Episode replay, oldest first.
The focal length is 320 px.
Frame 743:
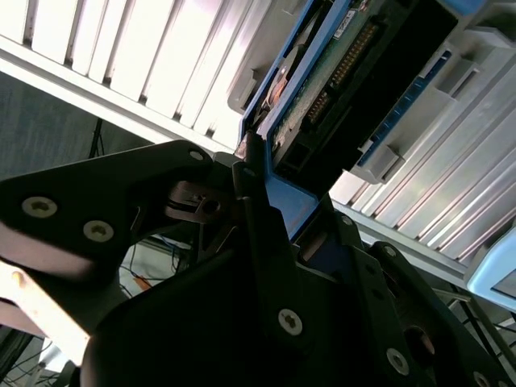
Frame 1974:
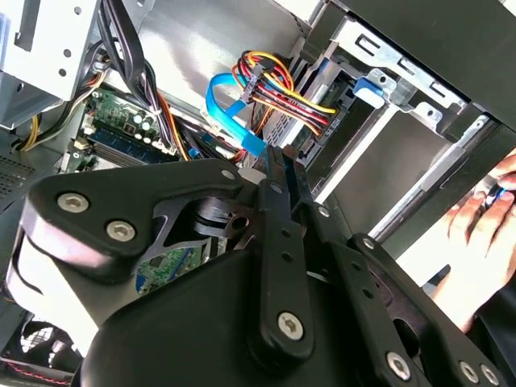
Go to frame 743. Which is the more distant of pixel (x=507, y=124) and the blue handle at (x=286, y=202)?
Of pixel (x=507, y=124) and the blue handle at (x=286, y=202), the camera is farther from pixel (x=507, y=124).
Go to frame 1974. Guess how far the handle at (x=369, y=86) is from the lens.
The handle at (x=369, y=86) appears at a camera distance of 16.9 centimetres.
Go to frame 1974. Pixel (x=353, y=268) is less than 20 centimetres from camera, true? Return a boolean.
true
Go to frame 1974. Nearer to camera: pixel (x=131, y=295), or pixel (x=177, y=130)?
Pixel (x=131, y=295) and pixel (x=177, y=130) differ in depth, and the closer of them is pixel (x=131, y=295).
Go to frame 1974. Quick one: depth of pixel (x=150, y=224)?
The estimated depth of pixel (x=150, y=224) from the camera is 7.8 centimetres.
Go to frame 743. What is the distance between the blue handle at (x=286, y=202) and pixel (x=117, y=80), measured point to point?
The 3D distance between the blue handle at (x=286, y=202) and pixel (x=117, y=80) comes to 28.1 centimetres.
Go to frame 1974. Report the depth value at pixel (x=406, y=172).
The image puts pixel (x=406, y=172) at a depth of 23.2 centimetres.
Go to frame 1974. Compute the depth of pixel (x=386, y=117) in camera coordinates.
From where the picture was taken, pixel (x=386, y=117) is about 18.1 centimetres away.
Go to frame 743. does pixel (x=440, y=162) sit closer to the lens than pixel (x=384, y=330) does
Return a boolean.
false
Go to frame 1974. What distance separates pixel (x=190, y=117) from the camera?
The camera sees pixel (x=190, y=117) at a depth of 33.1 centimetres.
